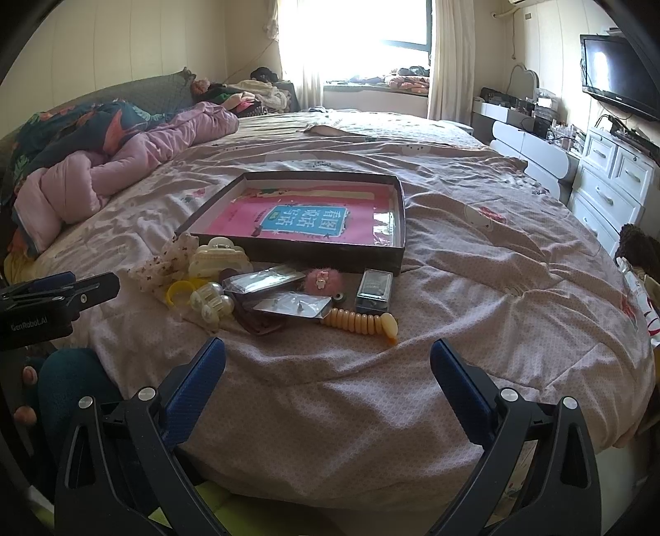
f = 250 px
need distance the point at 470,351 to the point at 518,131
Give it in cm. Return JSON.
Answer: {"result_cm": 207.0}
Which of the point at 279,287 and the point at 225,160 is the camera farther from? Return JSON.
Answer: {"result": "point at 225,160"}
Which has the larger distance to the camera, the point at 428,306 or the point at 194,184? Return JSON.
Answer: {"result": "point at 194,184"}
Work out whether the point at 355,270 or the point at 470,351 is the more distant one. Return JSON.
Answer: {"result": "point at 355,270"}
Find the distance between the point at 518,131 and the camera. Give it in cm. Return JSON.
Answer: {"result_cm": 129.9}
